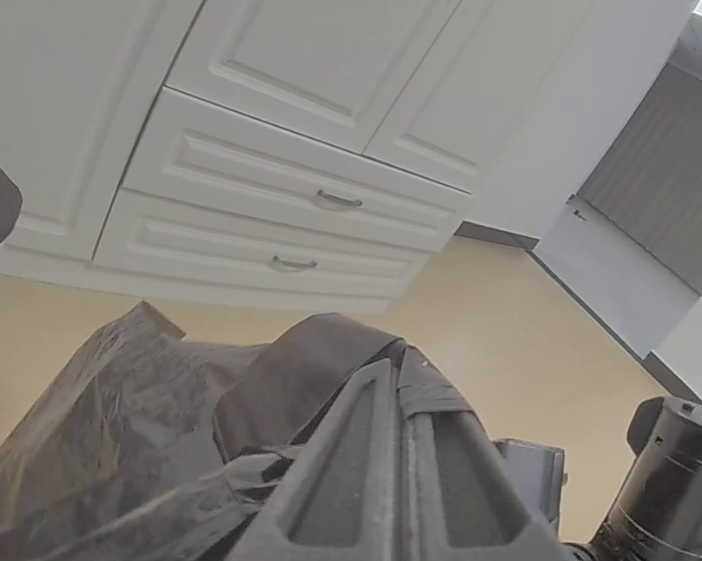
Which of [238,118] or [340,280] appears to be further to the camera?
[340,280]

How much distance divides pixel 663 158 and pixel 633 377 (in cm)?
467.4

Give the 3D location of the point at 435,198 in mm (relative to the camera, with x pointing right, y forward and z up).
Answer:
(196, 1026, 186)

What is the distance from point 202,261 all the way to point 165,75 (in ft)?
1.28

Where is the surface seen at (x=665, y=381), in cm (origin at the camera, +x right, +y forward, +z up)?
(152.0, 198.8, -59.4)

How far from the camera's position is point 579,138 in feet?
7.00

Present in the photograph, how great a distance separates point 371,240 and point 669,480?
898 millimetres

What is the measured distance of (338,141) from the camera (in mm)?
802

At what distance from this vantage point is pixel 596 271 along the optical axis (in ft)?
11.08

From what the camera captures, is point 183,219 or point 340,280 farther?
point 340,280

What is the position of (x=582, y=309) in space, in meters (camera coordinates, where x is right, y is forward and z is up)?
(1.252, 2.337, -0.211)

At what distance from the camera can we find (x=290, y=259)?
97.7 cm

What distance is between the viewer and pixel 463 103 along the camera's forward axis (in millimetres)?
864

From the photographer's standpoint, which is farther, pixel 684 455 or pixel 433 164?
pixel 433 164

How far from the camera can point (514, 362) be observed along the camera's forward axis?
59.31 inches

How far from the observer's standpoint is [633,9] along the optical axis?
5.292ft

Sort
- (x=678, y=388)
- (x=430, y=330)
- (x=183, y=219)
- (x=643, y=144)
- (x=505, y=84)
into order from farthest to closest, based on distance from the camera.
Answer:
(x=643, y=144) → (x=678, y=388) → (x=430, y=330) → (x=505, y=84) → (x=183, y=219)

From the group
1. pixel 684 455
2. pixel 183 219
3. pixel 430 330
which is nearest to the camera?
pixel 684 455

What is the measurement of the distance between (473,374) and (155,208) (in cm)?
99.1

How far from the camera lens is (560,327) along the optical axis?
77.30 inches

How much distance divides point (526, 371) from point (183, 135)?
1.31 metres

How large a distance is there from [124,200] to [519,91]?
83.9 centimetres

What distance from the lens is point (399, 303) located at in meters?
1.43
